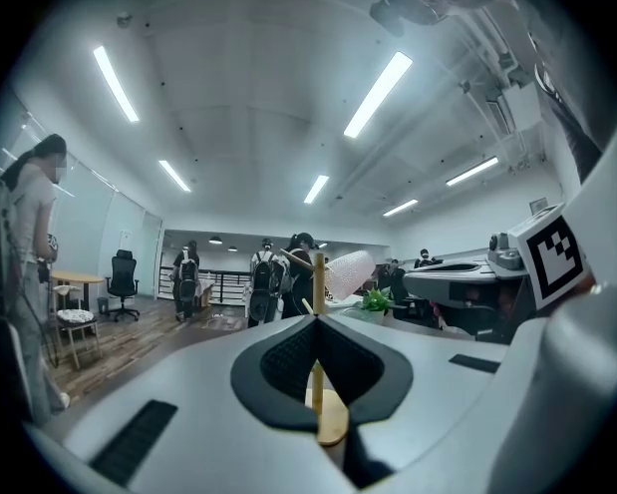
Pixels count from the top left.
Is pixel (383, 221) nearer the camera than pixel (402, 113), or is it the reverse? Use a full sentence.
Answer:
Weighing pixel (383, 221) against pixel (402, 113) for camera distance, the nearer is pixel (402, 113).
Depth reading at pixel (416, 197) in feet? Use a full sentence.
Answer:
Along the camera's viewing axis, pixel (416, 197) is 13.5 ft out.
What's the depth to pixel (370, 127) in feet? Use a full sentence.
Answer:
Along the camera's viewing axis, pixel (370, 127) is 7.3 ft out.
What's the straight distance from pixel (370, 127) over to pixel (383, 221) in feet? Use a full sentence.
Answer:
The direct distance between pixel (370, 127) and pixel (383, 221) works out to 14.6 ft.
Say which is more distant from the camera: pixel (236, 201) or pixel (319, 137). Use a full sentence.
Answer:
Measured from the camera, the farther of pixel (236, 201) and pixel (319, 137) is pixel (236, 201).
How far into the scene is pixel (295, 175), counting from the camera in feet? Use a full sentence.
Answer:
Looking through the camera, pixel (295, 175) is about 12.8 ft away.
